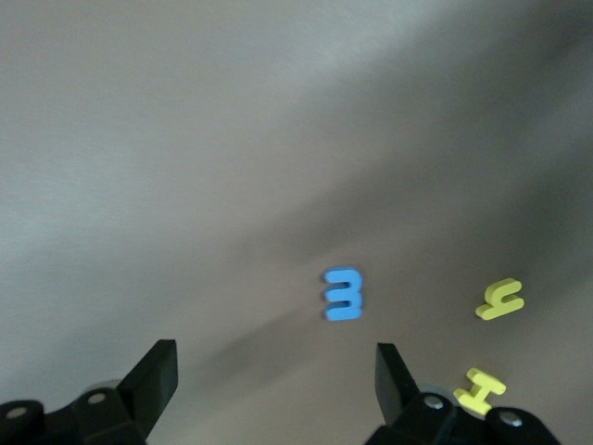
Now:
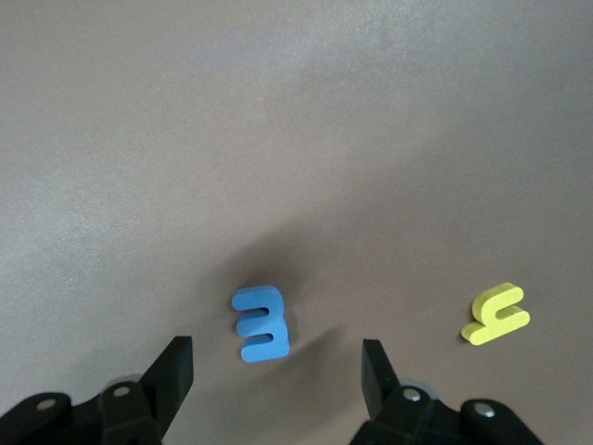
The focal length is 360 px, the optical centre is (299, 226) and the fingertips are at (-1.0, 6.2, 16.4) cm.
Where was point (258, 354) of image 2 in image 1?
[340, 315]
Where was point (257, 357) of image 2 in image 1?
[338, 317]
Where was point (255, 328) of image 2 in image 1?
[339, 296]
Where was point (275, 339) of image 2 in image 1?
[352, 305]
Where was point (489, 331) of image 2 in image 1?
[496, 310]
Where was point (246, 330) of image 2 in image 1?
[332, 297]
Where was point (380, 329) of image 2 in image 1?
[420, 305]
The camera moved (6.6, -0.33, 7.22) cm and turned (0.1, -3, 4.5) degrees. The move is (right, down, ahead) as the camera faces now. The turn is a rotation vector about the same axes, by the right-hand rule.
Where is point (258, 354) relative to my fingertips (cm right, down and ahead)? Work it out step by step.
In image 1: (340, 315)
Lens distortion: small
Corrected for the turn = (340, 315) rotated by (-0.1, 3, -4.5) degrees = (366, 312)
Disparity in x = 366 - 258 = 108 px
Pixels from centre = 366 - 299 = 67 px
Depth = (focal length * move right - pixels from centre * move ahead) / disparity = (360 * 6.6 - 67 * 7.22) / 108 = (2376 - 483.74) / 108 = 1892.26 / 108 = 17.5 cm
Right of the camera = (x - centre x) * depth / focal length = (258 - 299) * 17.5 / 360 = -2.0 cm
Down from the camera = (y - centre y) * depth / focal length = (354 - 226) * 17.5 / 360 = 6.2 cm
Offset = (right, down, depth) - fingertips = (-2.0, 6.2, 17.5) - (-1.0, 6.2, 16.4) = (-1.0, 0.0, 1.1) cm
Between the fingers? maybe
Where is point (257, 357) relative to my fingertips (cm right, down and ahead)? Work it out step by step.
In image 1: (338, 317)
Lens distortion: small
Corrected for the turn = (338, 317) rotated by (-0.1, 3, -4.5) degrees = (364, 314)
Disparity in x = 364 - 257 = 107 px
Pixels from centre = 364 - 299 = 65 px
Depth = (focal length * move right - pixels from centre * move ahead) / disparity = (360 * 6.6 - 65 * 7.22) / 107 = (2376 - 469.3) / 107 = 1906.7 / 107 = 17.8 cm
Right of the camera = (x - centre x) * depth / focal length = (257 - 299) * 17.8 / 360 = -2.1 cm
Down from the camera = (y - centre y) * depth / focal length = (357 - 226) * 17.8 / 360 = 6.5 cm
Offset = (right, down, depth) - fingertips = (-2.1, 6.5, 17.8) - (-1.0, 6.2, 16.4) = (-1.1, 0.3, 1.4) cm
Between the fingers? maybe
